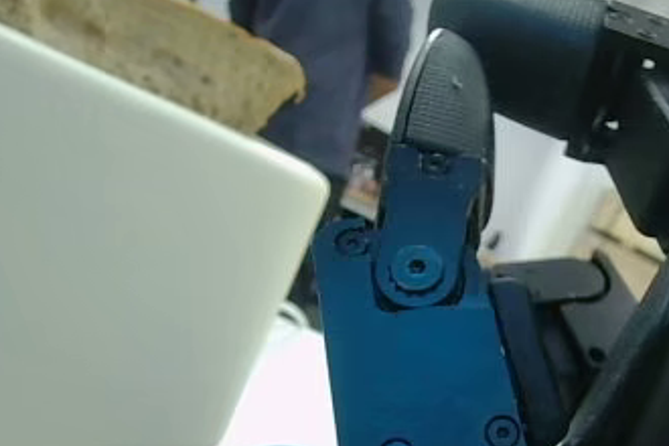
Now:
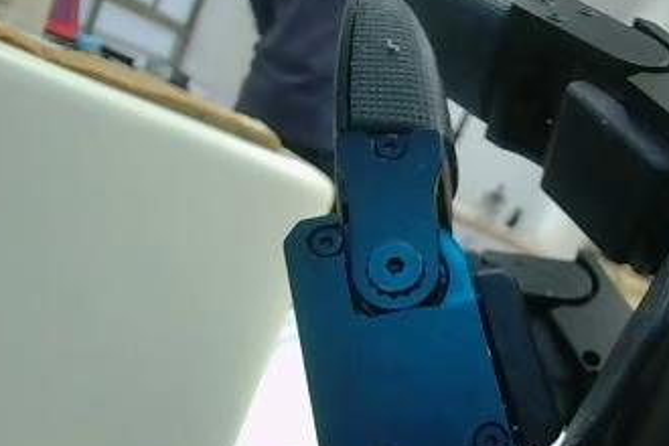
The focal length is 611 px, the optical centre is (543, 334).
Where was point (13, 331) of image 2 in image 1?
[19, 306]
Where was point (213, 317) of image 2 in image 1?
[210, 302]
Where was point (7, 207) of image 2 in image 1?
[21, 186]
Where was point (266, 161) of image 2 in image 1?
[266, 154]
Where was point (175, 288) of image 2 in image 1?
[175, 273]
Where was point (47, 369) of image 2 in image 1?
[50, 346]
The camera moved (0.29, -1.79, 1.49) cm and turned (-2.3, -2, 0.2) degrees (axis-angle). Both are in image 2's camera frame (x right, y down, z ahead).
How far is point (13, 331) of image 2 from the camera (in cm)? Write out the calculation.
Same point in image 1: (19, 306)
Lens distortion: small
Without the rotation = (19, 306) rotated by (2.3, 2, -0.2) degrees = (54, 284)
Shift in y = 284 - 331 = -47 px
Pixels from centre = 284 - 334 = -50 px
Depth = (focal length × move down - pixels from centre × move ahead) / shift = (611 × (-1.79) - (-50) × 1.49) / (-47) = (-1093.69 - (-74.5)) / (-47) = -1019.19 / (-47) = 21.7 cm
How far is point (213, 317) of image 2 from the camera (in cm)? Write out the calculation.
Same point in image 1: (210, 302)
Lens distortion: small
Without the rotation = (210, 302) rotated by (2.3, 2, -0.2) degrees = (236, 279)
Shift in y = 279 - 317 = -38 px
Pixels from centre = 279 - 334 = -55 px
Depth = (focal length × move down - pixels from centre × move ahead) / shift = (611 × (-1.79) - (-55) × 1.49) / (-38) = (-1093.69 - (-81.95)) / (-38) = -1011.74 / (-38) = 26.6 cm
